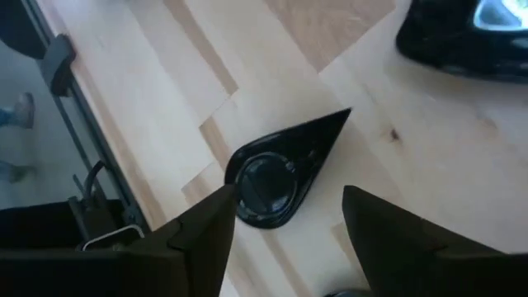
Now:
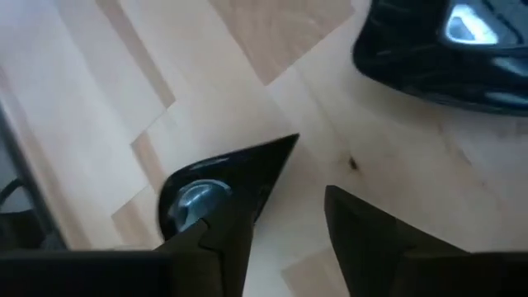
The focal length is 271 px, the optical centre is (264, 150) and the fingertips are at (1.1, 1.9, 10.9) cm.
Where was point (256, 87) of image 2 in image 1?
[309, 74]
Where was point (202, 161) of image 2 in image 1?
[263, 137]
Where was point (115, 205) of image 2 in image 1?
[184, 180]
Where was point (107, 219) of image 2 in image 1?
[178, 192]
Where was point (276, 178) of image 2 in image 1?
[330, 149]
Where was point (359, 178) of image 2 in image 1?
[400, 147]
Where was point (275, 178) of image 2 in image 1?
[329, 149]
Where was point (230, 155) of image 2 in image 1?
[287, 131]
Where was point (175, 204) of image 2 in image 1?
[241, 173]
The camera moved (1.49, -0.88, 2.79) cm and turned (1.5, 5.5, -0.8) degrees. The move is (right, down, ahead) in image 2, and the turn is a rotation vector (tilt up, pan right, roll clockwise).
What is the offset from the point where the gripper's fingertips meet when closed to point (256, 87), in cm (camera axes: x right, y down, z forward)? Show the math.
Same point in image 1: (309, 74)
Lens distortion: small
With the camera's turn undone = (309, 74) rotated by (-1.5, -5.5, 0.8) degrees = (283, 83)
Shift in x = 283 − 256 = 27 px
Pixels from centre = 283 − 264 = 19 px
Depth = (focal length × move right − pixels from centre × move ahead) / shift = (271 × 1.49 − 19 × 2.79) / 27 = (403.79 − 53.01) / 27 = 350.78 / 27 = 13.0 cm
Right of the camera = (x − centre x) × depth / focal length = (256 − 264) × 13.0 / 271 = -0.4 cm
Down from the camera = (y − centre y) × depth / focal length = (87 − 150) × 13.0 / 271 = -3.0 cm
From the fingertips = (right, down, depth) − fingertips = (-0.4, -3.0, 13.0) − (1.1, 1.9, 10.9) = (-1.5, -4.9, 2.1) cm
Would closing now pinch that exact spot? no
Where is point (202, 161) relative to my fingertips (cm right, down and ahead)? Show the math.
Same point in image 1: (263, 137)
Lens distortion: small
With the camera's turn undone = (263, 137) rotated by (-1.5, -5.5, 0.8) degrees = (237, 144)
Shift in x = 237 − 202 = 35 px
Pixels from centre = 237 − 264 = -27 px
Depth = (focal length × move right − pixels from centre × move ahead) / shift = (271 × 1.49 − (-27) × 2.79) / 35 = (403.79 − (-75.33)) / 35 = 479.12 / 35 = 13.7 cm
Right of the camera = (x − centre x) × depth / focal length = (202 − 264) × 13.7 / 271 = -3.1 cm
Down from the camera = (y − centre y) × depth / focal length = (161 − 150) × 13.7 / 271 = 0.6 cm
From the fingertips = (right, down, depth) − fingertips = (-3.1, 0.6, 13.7) − (1.1, 1.9, 10.9) = (-4.2, -1.3, 2.8) cm
Would closing now pinch that exact spot? no
